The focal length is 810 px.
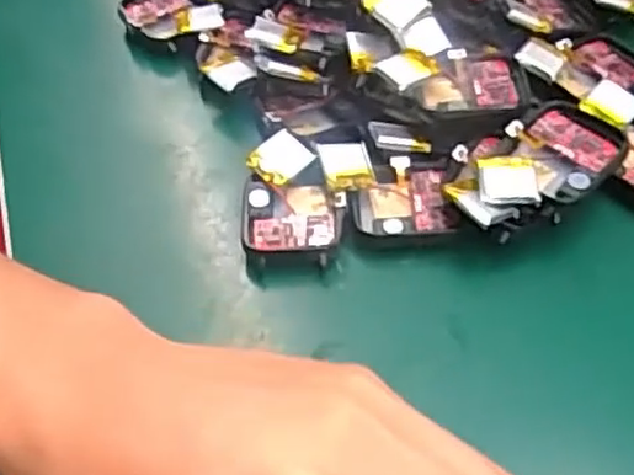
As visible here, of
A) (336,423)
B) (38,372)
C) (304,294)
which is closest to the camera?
(336,423)

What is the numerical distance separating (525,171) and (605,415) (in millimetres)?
100

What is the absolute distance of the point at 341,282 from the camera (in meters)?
0.297

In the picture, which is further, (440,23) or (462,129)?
(440,23)

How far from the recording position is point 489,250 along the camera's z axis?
11.90 inches

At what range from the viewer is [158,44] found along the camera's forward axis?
37.7 cm

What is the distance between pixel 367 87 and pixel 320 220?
0.068 metres

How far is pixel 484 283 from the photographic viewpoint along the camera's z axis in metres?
0.305

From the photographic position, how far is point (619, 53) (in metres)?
0.360

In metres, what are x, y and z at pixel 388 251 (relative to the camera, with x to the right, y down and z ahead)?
(0.026, 0.005, 0.300)

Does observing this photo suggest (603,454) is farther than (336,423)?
Yes

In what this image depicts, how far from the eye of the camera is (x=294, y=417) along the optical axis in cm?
17.6

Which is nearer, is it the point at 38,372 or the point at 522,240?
the point at 38,372

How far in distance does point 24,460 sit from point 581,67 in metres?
0.278

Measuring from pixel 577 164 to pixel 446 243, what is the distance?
55mm

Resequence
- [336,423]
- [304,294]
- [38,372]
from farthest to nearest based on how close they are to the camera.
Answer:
[304,294]
[38,372]
[336,423]

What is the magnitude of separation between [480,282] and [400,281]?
3.0cm

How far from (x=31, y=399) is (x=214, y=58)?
0.673ft

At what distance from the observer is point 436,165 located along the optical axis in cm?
31.7

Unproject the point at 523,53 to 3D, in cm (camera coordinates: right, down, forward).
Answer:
(8.7, -7.7, 34.5)

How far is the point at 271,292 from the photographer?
298 mm

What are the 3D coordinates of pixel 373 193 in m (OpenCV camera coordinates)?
(0.022, -0.017, 0.314)

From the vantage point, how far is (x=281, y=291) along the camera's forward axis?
29.8cm
